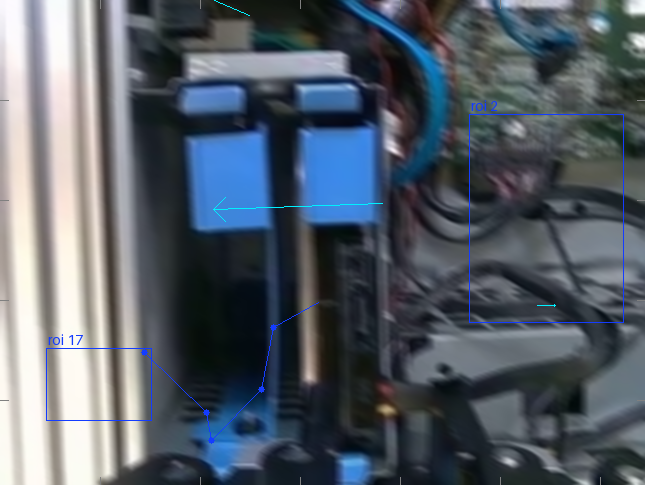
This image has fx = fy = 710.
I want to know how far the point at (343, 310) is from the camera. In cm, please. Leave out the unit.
20.5

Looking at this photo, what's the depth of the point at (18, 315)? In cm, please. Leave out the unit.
34.0

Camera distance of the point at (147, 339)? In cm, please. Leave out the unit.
20.7

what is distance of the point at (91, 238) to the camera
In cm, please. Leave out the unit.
33.9

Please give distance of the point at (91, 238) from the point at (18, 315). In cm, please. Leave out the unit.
5.0

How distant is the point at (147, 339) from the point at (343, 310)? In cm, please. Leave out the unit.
5.7

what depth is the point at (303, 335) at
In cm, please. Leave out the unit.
20.9

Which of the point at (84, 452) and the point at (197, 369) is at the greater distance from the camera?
point at (84, 452)

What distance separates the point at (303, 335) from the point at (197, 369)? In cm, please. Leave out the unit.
10.8

